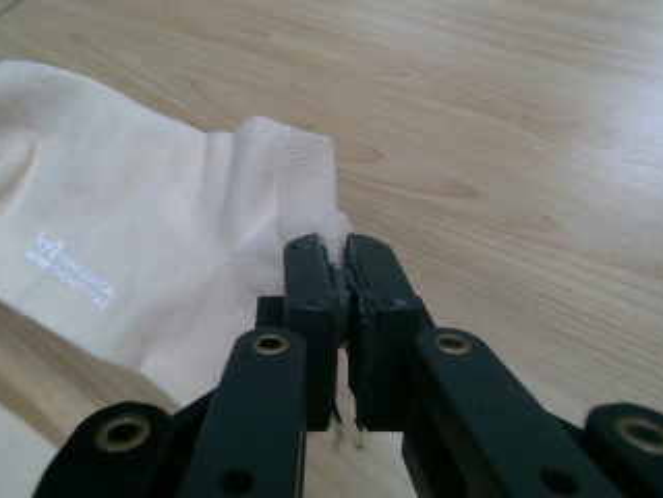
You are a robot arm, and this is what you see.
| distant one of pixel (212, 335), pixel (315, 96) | Pixel (315, 96). |
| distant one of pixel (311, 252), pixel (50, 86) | Pixel (50, 86). |
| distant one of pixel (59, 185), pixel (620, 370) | Pixel (620, 370). |
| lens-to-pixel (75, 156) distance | 142 millimeters. |
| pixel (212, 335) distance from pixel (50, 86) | 106 millimeters. |
